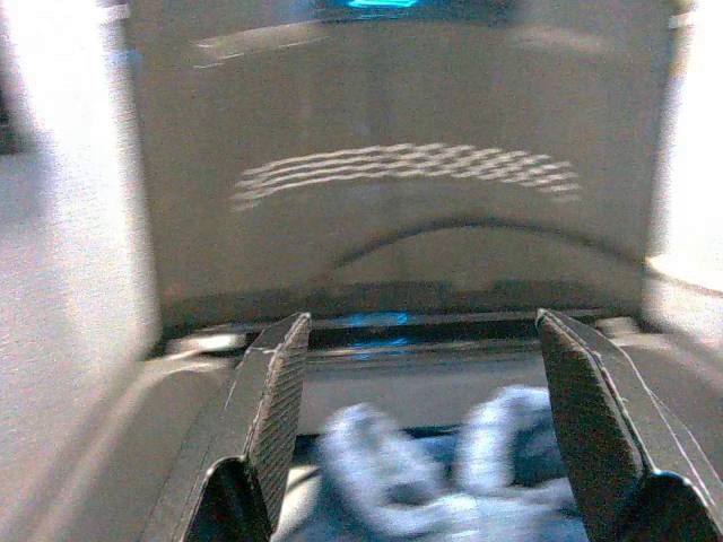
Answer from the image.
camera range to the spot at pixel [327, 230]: 41.0 centimetres.
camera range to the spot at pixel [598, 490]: 7.6 centimetres.
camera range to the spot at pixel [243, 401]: 7.7 centimetres.
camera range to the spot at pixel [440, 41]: 38.2 centimetres.
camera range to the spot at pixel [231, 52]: 36.8 centimetres.
